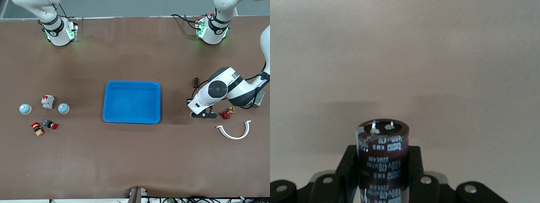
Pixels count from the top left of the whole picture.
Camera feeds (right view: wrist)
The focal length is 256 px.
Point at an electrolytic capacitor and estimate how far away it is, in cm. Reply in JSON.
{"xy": [381, 165], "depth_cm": 12.9}
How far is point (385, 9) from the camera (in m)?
0.18
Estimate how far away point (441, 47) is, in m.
0.19
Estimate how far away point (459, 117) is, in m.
0.20
